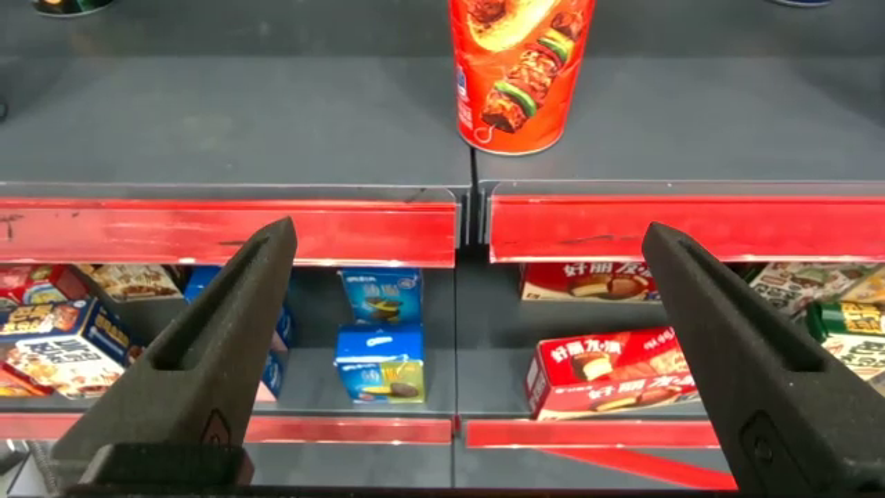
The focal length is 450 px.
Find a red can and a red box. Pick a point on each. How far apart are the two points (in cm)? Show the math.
Red can: at (520, 36), depth ≈ 23.7 cm
Red box: at (603, 372), depth ≈ 51.5 cm
Difference in the image plane ≈ 29.3 cm
Depth difference = 51.5 - 23.7 = 27.8 cm
Straight-line distance = sqrt(difference in the image plane^2 + depth difference^2) = sqrt(29.3^2 + 27.8^2) = 40.4 cm
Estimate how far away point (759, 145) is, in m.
0.29
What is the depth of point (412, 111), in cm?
31.3
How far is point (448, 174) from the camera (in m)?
0.28
